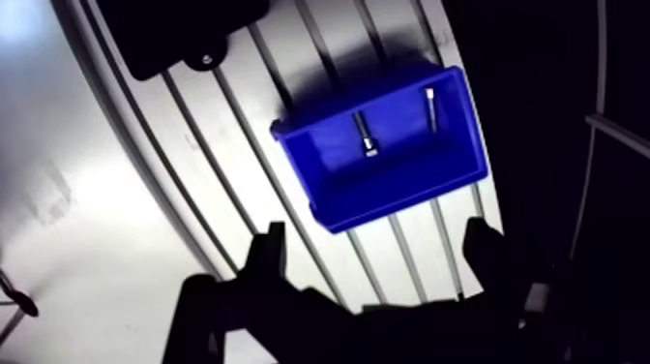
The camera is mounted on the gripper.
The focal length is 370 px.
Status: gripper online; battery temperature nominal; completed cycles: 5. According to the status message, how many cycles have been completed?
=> 5 cycles
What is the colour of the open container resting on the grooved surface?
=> The open container is blue.
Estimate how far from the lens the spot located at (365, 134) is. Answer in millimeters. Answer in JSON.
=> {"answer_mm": 351}
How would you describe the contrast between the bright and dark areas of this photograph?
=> Very high contrast
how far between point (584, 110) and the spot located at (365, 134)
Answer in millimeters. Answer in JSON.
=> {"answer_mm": 1459}
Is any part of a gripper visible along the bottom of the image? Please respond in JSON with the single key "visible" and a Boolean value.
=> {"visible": true}
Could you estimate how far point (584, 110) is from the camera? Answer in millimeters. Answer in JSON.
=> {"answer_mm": 1247}
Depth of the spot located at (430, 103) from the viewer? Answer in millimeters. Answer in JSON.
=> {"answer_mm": 333}
